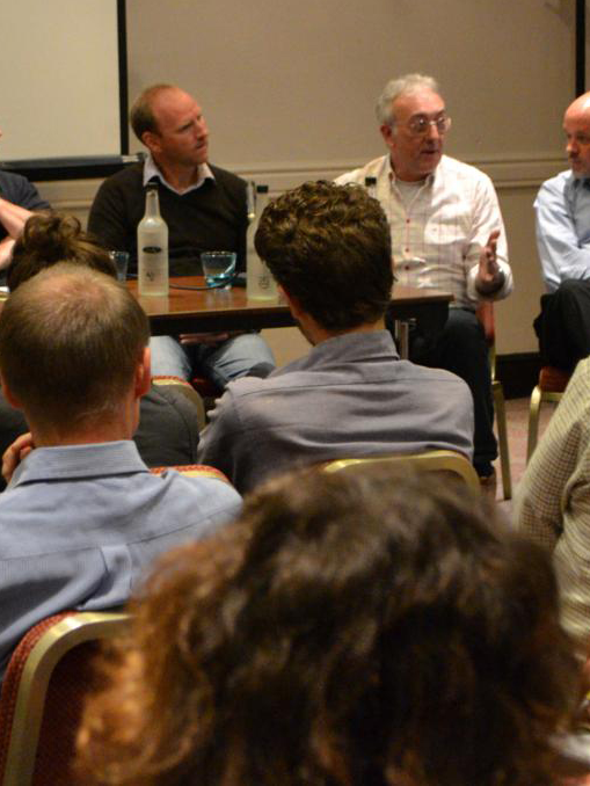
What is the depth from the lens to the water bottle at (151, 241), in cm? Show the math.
Opposite edges: (152, 185), (154, 297)
Real size across the view ≈ 29.7 cm
Apparent size = √((154 − 152)² + (297 − 185)²) = 112 px
Focal length ≈ 1640 px
Distance from the camera = focal length × real size / apparent size = 1640 × 29.7 / 112 = 434.9 cm
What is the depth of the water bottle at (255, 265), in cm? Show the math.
Opposite edges: (254, 182), (264, 301)
Real size across the view ≈ 30.5 cm
Apparent size = √((264 − 254)² + (301 − 182)²) = 119 px
Distance from the camera = focal length × real size / apparent size = 1640 × 30.5 / 119 = 420.3 cm
